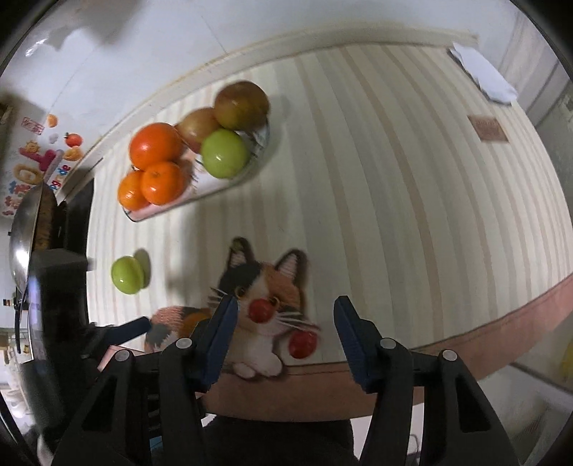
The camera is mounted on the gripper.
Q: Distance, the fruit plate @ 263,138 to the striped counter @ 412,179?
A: Approximately 0.180 m.
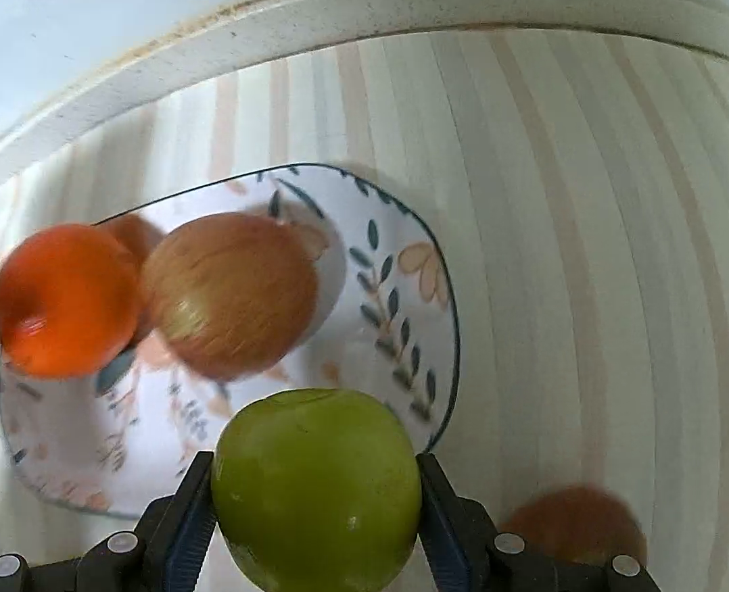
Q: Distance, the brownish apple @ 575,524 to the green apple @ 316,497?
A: Approximately 0.091 m.
